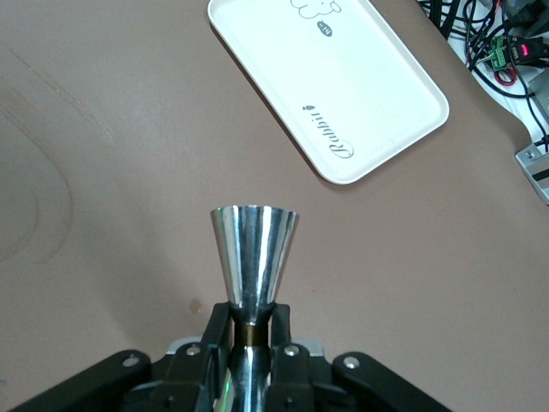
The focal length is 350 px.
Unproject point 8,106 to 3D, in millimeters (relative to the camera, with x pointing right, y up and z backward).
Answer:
(-297, 111, -387)

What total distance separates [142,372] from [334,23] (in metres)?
0.512

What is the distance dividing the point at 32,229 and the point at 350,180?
1.151 feet

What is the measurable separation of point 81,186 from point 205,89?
0.183 metres

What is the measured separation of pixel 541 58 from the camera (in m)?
0.526

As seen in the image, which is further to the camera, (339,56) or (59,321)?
(339,56)

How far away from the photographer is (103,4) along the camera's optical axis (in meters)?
0.442

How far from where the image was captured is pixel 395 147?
45.6 centimetres

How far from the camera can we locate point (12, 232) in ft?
1.160

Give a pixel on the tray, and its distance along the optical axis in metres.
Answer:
(329, 71), 0.470 metres

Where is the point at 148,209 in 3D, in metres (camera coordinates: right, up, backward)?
(-0.138, -0.004, -0.383)

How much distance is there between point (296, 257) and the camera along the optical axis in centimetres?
39.7

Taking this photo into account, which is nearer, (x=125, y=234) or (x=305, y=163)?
(x=125, y=234)

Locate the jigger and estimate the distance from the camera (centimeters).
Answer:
[253,258], 15.4 centimeters

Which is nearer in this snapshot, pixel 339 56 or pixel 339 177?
pixel 339 177

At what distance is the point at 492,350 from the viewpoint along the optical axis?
0.407 m

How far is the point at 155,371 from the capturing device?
11.4 cm

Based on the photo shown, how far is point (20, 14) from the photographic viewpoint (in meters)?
0.419

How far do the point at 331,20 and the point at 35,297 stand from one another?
49.8 cm
